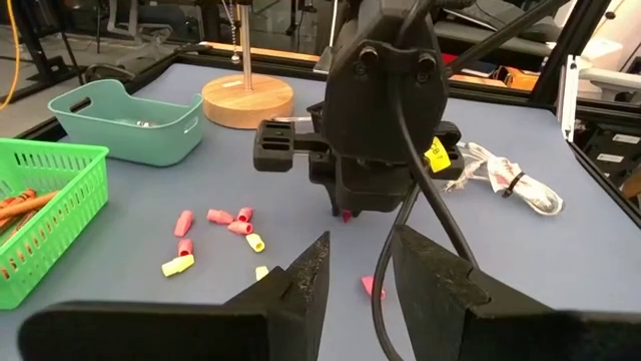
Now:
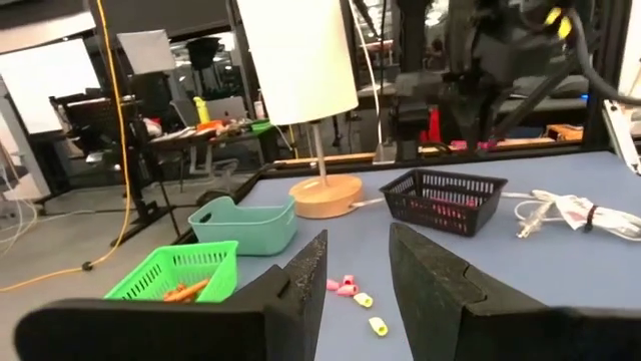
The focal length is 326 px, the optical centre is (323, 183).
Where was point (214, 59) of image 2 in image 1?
out of view
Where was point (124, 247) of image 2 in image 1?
[15, 107]
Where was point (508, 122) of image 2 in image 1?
[470, 54]
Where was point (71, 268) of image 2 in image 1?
out of view
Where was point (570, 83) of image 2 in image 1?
[542, 24]
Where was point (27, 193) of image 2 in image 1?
out of view
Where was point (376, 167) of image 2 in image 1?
[315, 76]
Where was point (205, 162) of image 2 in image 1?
[129, 22]
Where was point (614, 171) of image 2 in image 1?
[549, 135]
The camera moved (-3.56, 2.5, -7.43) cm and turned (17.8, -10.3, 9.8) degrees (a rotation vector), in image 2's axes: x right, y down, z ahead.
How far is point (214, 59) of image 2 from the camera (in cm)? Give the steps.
Match in image 1: out of view, so can't triangulate
Depth ≈ 301.9 cm
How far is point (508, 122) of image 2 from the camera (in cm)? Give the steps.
Match in image 1: (470, 54)
Lens distortion: small
Corrected for the turn = (470, 54) rotated by (-17.8, 10.3, -9.8) degrees = (514, 127)
Shift in x = 514 - 508 = 6 px, too small to triangulate
Depth ≈ 66.7 cm
